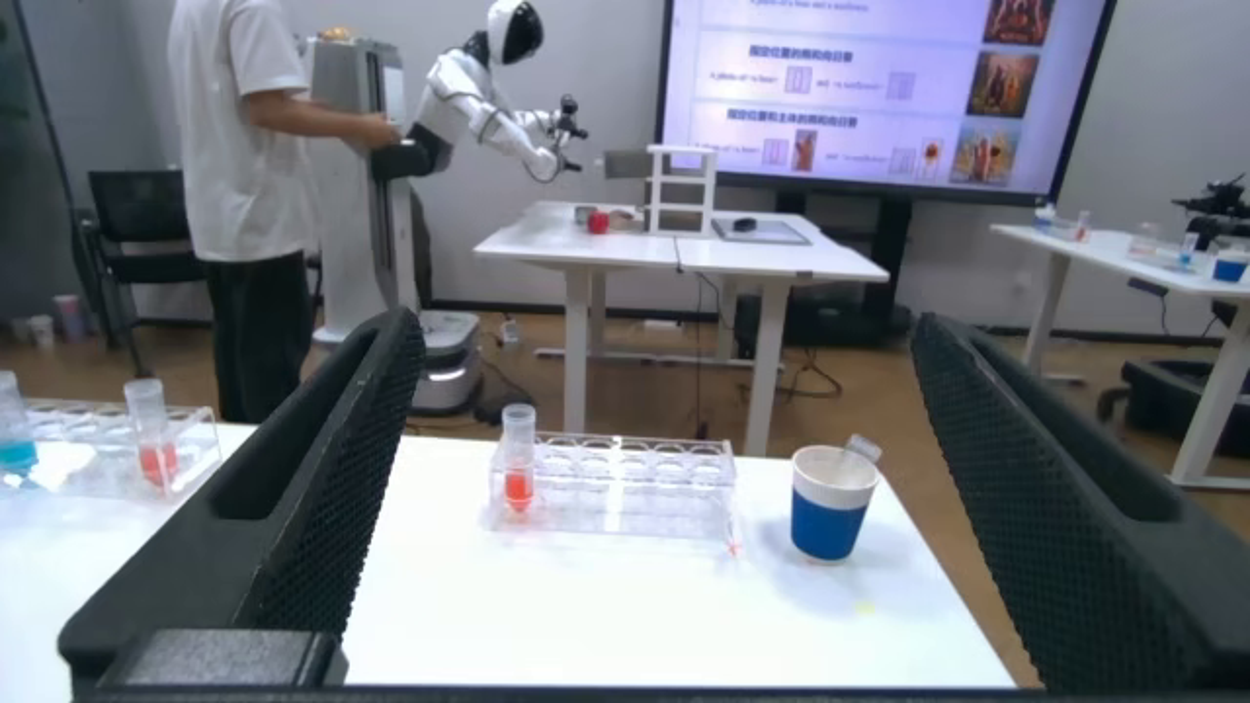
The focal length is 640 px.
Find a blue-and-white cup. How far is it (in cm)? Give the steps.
Position in the image: (834, 471)
Edge pixels: (833, 561), (837, 448)
Span in the image = √((837 − 833)² + (561 − 448)²) = 113 px
Physical span ≈ 10.5 cm
Distance from the camera = focal length × physical span ÷ span in the image = 640 × 10.5 ÷ 113 = 59.5 cm
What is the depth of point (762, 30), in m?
2.852
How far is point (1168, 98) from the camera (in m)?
3.087
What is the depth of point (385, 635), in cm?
50.1
